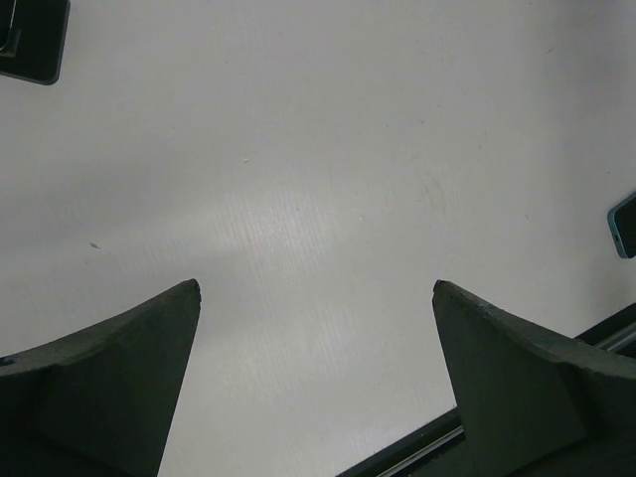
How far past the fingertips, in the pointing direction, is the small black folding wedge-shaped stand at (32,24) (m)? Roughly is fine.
around 0.21 m
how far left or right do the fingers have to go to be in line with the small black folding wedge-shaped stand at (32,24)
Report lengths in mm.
left 198 mm
